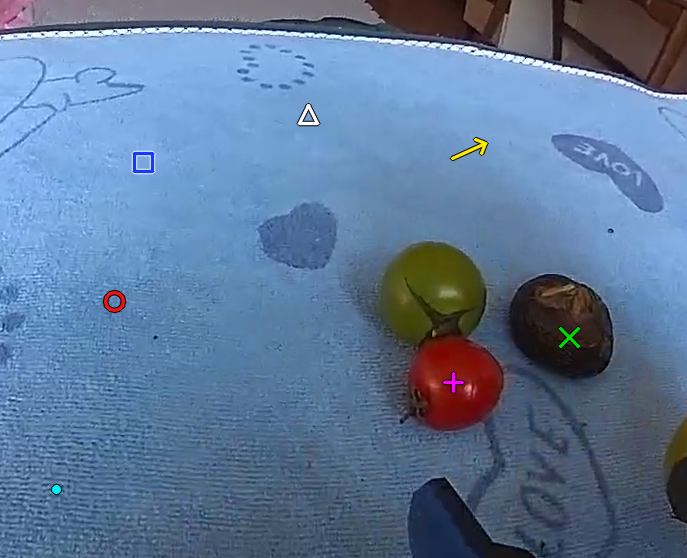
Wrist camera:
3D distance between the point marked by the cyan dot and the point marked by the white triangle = 22.6cm.
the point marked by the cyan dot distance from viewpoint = 13.0cm.
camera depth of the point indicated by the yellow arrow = 31.7cm.
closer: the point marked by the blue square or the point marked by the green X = The point marked by the green X.
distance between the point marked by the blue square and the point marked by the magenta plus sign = 15.6cm.
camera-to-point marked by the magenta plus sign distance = 16.5cm.
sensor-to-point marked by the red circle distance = 18.0cm.
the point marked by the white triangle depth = 30.1cm.
